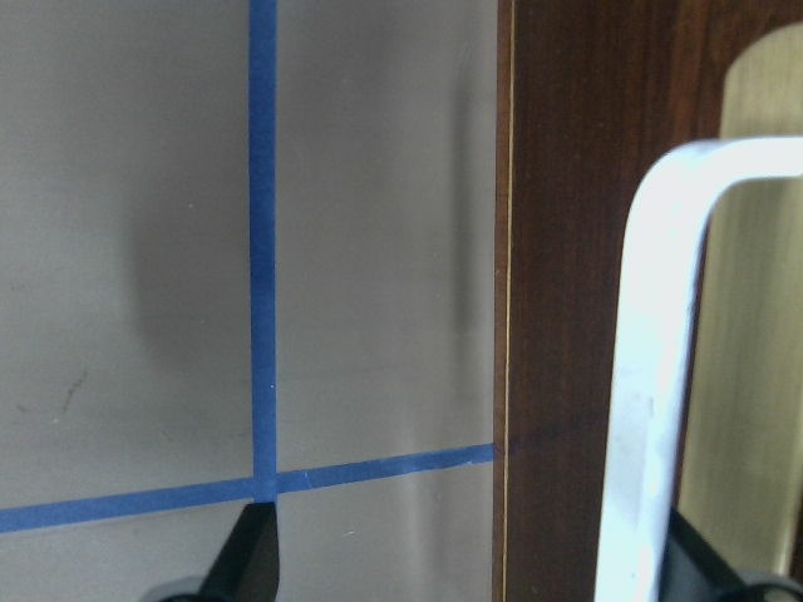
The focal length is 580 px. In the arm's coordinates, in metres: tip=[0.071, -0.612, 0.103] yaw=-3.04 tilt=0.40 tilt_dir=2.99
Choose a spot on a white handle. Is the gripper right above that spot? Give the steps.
White handle: at (646, 378)
Where the gripper would land: (344, 390)
Error right in the picture ≈ 0.026 m
Error up in the picture ≈ 0.048 m
Picture right, in the arm's axes = (cos(yaw), sin(yaw)) = (cos(-3.04), sin(-3.04)) = (-0.995, -0.101)
Picture up, in the arm's axes = (-sin(yaw), cos(yaw)) = (0.101, -0.995)
Move = error right * picture right + error up * picture up = 0.026 * (-0.995, -0.101) + 0.048 * (0.101, -0.995) = (-0.021, -0.050) m
Goal = tip + move = (0.071, -0.612) + (-0.021, -0.050) = (0.050, -0.662) m
Length of the move = sqrt((-0.021)^2 + (-0.050)^2) = 0.054 m
Lined up (within 0.02 m)? 0.054 >= 0.02, so no
